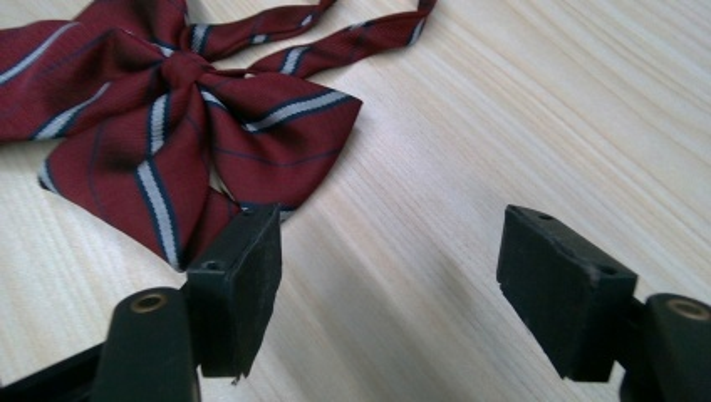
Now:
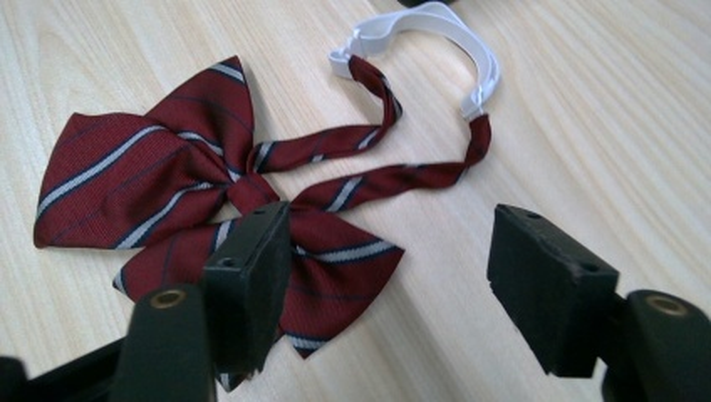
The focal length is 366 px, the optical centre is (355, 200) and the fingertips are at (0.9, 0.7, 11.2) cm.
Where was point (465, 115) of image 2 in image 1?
out of view
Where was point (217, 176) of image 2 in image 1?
[148, 57]
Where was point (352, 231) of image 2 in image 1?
[302, 84]
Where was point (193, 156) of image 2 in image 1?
[120, 40]
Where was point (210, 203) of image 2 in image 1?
[143, 84]
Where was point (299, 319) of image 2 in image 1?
[254, 190]
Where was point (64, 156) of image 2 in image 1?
out of view
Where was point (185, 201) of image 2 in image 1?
[114, 88]
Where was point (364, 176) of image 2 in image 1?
[310, 46]
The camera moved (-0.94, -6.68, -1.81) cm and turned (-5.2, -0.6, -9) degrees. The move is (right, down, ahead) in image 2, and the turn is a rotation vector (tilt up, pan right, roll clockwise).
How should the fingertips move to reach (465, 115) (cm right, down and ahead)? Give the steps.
Same point in image 1: out of view, so can't triangulate
Estimated depth: about 17.1 cm
Right of the camera = (x - centre x) * depth / focal length = (465 - 355) * 17.1 / 366 = 5.1 cm
Down from the camera = (y - centre y) * depth / focal length = (115 - 200) * 17.1 / 366 = -4.0 cm
From the fingertips = (right, down, depth) - fingertips = (5.1, -4.0, 17.1) - (0.9, 0.7, 11.2) = (4.2, -4.7, 5.9) cm
If I closed now, would that point be between the fingertips? no
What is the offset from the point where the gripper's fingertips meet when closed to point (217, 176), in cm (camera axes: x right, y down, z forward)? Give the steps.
Same point in image 1: (148, 57)
Lens distortion: small
Without the rotation = (148, 57) rotated by (5.2, 0.6, 9) degrees = (172, -14)
Shift in y = -14 - 176 = -190 px
Pixels from centre = -14 - 200 = -214 px
Depth = (focal length * move down - pixels from centre * move ahead) / shift = (366 * (-6.68) - (-214) * (-1.81)) / (-190) = (-2444.88 - 387.34) / (-190) = -2832.22 / (-190) = 14.9 cm
Right of the camera = (x - centre x) * depth / focal length = (217 - 355) * 14.9 / 366 = -5.6 cm
Down from the camera = (y - centre y) * depth / focal length = (176 - 200) * 14.9 / 366 = -1.0 cm
From the fingertips = (right, down, depth) - fingertips = (-5.6, -1.0, 14.9) - (0.9, 0.7, 11.2) = (-6.5, -1.7, 3.7) cm
If I closed now, would that point be between the fingertips? no
